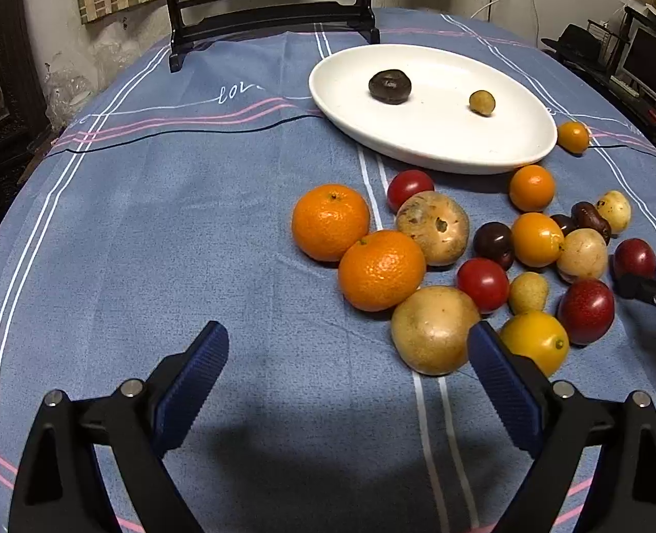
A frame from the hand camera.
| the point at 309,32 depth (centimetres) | 45.7 |
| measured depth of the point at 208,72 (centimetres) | 35.5 |
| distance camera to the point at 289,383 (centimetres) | 14.6 |
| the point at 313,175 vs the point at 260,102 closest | point at 313,175 |
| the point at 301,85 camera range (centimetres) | 31.8 |
